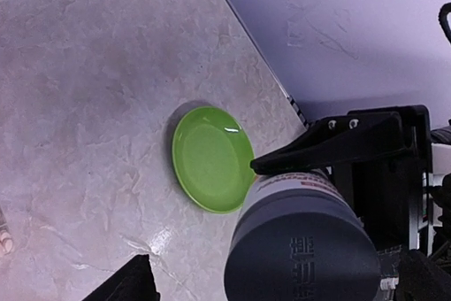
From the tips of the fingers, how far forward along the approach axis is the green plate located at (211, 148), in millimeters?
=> Around 309 mm to go.
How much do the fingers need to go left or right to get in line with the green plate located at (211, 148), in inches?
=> It's 3.4 in to the left.
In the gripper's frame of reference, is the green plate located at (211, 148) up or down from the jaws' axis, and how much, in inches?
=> It's 5.6 in down.
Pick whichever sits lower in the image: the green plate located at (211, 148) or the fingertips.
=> In the image, the fingertips appear lower than the green plate located at (211, 148).
